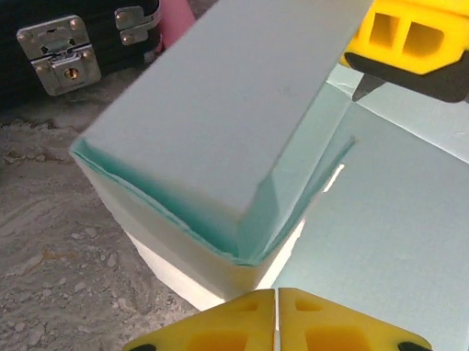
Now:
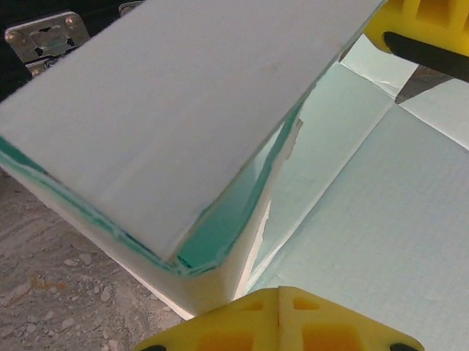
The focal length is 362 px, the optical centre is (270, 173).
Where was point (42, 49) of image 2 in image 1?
[47, 47]
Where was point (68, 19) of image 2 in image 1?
[72, 22]
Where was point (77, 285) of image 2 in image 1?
[85, 254]
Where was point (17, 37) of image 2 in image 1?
[27, 37]
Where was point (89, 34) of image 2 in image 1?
[88, 35]
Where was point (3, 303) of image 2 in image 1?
[18, 273]
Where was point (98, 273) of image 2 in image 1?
[103, 243]
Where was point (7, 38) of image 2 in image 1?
[19, 38]
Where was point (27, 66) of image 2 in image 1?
[32, 63]
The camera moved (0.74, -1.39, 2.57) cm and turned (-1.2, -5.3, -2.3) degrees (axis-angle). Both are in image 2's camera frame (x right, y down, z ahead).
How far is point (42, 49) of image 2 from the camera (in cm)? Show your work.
Match in image 1: (47, 47)
Lens distortion: small
Without the rotation = (47, 47) rotated by (1.2, 5.3, 2.3) degrees = (94, 37)
Shift in x = 94 - 42 = 52 px
Pixels from centre = 94 - 270 = -176 px
Depth = (focal length * move right - pixels from centre * move ahead) / shift = (362 * 0.74 - (-176) * 2.57) / 52 = (267.88 - (-452.32)) / 52 = 720.2 / 52 = 13.9 cm
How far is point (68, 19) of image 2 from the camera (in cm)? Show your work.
Match in image 1: (72, 22)
Lens distortion: small
Without the rotation = (72, 22) rotated by (1.2, 5.3, 2.3) degrees = (118, 13)
Shift in x = 118 - 68 = 50 px
Pixels from centre = 118 - 270 = -152 px
Depth = (focal length * move right - pixels from centre * move ahead) / shift = (362 * 0.74 - (-152) * 2.57) / 50 = (267.88 - (-390.64)) / 50 = 658.52 / 50 = 13.2 cm
